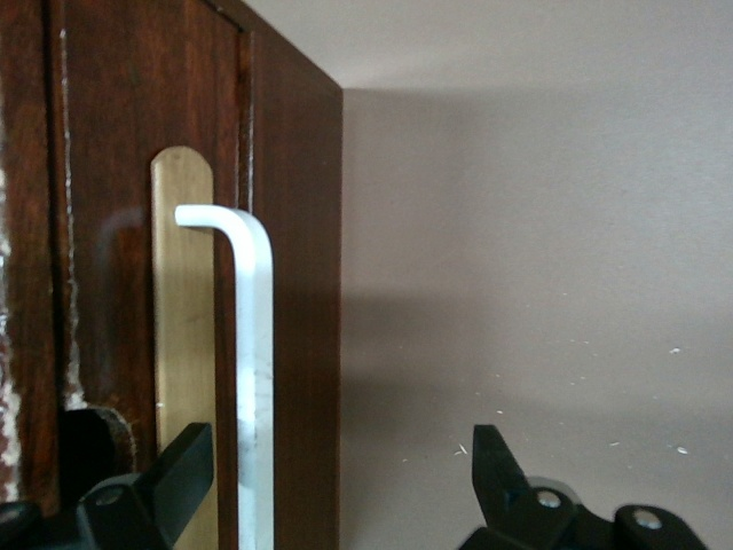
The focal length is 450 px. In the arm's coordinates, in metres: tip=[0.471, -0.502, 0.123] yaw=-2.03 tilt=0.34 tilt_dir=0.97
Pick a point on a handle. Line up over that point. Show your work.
Handle: pixel (247, 237)
Going straight down, the gripper lands at: (421, 366)
Gap right in the picture ≈ -0.022 m
Gap up in the picture ≈ 0.077 m
Picture right, in the arm's axes = (cos(yaw), sin(yaw)) = (cos(-2.03), sin(-2.03)) = (-0.443, -0.896)
Picture up, in the arm's axes = (-sin(yaw), cos(yaw)) = (0.896, -0.443)
Move = gap right × picture right + gap up × picture up = -0.022 × (-0.443, -0.896) + 0.077 × (0.896, -0.443) = (0.079, -0.014) m
Target = tip + move = (0.471, -0.502) + (0.079, -0.014) = (0.550, -0.516) m
Distance to move = √(0.079² + (-0.014)²) = 0.080 m
Already lined up (within 0.02 m)? 0.080 ≥ 0.02, so no
